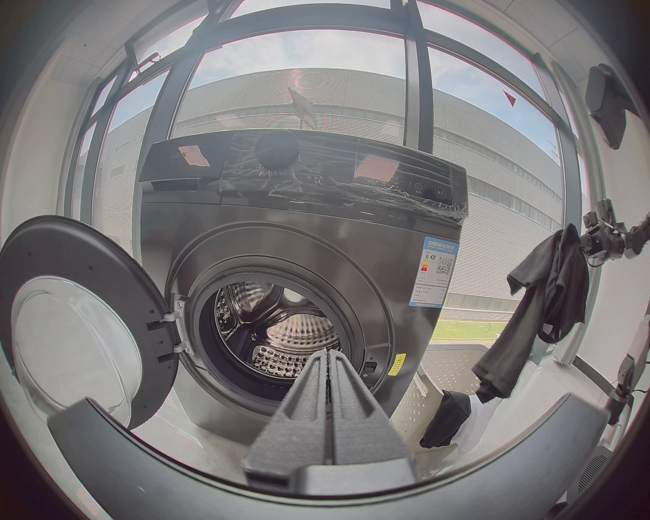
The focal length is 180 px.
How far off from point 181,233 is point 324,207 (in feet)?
0.793

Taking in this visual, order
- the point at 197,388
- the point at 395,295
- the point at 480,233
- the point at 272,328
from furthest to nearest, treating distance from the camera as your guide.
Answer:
the point at 480,233
the point at 272,328
the point at 197,388
the point at 395,295

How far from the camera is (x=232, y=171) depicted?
0.216 metres

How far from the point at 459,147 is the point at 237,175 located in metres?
1.018

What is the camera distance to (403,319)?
10.25 inches

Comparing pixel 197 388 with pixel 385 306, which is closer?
pixel 385 306

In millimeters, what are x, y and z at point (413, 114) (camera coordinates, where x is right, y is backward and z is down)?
(391, -576, -640)

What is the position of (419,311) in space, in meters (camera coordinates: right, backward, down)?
(0.155, -0.257, 0.084)

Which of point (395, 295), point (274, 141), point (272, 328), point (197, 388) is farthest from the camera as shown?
point (272, 328)

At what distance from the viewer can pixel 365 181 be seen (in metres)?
0.215

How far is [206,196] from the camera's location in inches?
8.98

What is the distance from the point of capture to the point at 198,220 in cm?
23.8

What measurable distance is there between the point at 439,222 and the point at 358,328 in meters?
0.207

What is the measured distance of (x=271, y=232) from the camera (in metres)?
0.240

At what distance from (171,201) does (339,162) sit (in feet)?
0.928

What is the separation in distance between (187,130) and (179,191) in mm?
1054

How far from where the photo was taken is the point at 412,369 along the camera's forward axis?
0.281m

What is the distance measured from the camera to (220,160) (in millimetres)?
215

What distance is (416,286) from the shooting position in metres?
0.249

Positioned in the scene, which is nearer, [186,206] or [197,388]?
[186,206]

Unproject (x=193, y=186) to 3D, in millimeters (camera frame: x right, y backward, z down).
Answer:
(-204, -223, -116)

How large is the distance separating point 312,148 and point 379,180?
0.101 m

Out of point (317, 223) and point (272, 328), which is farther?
point (272, 328)
